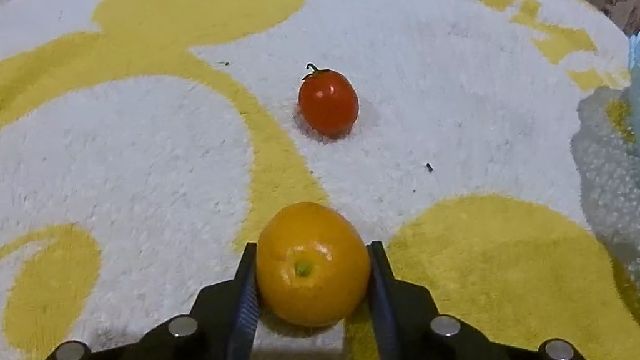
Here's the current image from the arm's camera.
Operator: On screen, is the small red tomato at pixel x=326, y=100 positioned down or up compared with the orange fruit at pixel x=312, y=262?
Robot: up
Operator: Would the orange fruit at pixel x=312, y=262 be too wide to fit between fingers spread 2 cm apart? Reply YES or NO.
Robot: YES
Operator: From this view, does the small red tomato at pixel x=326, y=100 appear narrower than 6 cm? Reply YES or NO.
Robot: YES
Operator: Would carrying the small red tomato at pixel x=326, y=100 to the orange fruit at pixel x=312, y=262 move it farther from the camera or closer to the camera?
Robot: closer
